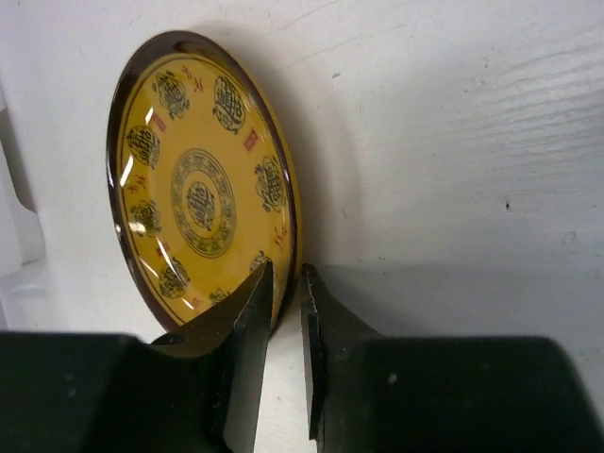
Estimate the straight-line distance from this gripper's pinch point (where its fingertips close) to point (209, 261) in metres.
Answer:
0.048

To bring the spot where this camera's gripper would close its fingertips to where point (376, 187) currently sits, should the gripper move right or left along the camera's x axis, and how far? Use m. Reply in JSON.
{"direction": "right", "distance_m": 0.031}

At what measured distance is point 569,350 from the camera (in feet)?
0.312

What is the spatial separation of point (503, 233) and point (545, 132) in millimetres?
27

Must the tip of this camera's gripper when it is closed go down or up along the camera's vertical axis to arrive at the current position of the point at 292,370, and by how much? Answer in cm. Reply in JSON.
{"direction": "down", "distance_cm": 4.7}

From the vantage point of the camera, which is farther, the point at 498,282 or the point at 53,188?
the point at 53,188

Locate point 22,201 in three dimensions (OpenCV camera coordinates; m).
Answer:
(-0.330, -0.036, 0.430)

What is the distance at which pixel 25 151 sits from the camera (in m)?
0.387

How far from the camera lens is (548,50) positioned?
8.6 centimetres

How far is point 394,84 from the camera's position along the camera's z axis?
11.2 centimetres

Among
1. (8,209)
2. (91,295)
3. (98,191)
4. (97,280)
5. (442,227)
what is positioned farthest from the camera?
(8,209)

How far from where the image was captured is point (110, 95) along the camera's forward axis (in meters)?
0.236

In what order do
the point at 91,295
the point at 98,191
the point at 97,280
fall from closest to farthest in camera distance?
the point at 98,191, the point at 97,280, the point at 91,295

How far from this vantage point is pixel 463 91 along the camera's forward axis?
0.100 m

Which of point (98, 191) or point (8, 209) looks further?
point (8, 209)

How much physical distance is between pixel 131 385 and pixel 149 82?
170 mm

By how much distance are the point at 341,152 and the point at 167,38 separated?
0.090 m

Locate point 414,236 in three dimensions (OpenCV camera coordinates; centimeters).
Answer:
(3.6, 0.1, 11.7)

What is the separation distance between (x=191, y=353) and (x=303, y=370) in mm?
111

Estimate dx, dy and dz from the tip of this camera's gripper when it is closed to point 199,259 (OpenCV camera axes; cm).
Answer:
(-4.5, -0.3, 3.4)

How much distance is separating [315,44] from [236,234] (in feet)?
0.268

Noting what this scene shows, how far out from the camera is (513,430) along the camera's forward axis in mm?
28

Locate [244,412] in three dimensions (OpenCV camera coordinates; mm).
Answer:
(-13, 40, 81)

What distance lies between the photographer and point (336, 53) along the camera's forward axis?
123 millimetres

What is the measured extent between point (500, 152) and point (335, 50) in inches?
2.49

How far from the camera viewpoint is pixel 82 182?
0.297 meters
